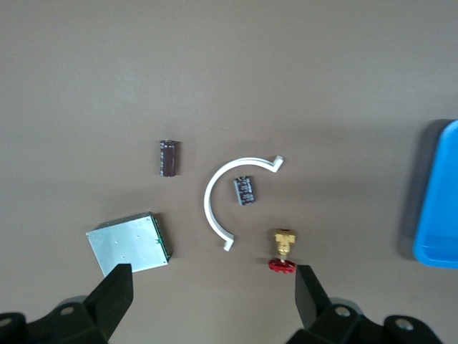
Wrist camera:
The white curved plastic clip seen at (273, 166) lies roughly 33 cm from the fingertips.
To point right at the dark electrolytic capacitor seen at (167, 146), I need to shift 10 cm to the left and 8 cm up.
In this image, the depth of the dark electrolytic capacitor seen at (167, 146) is roughly 48 cm.
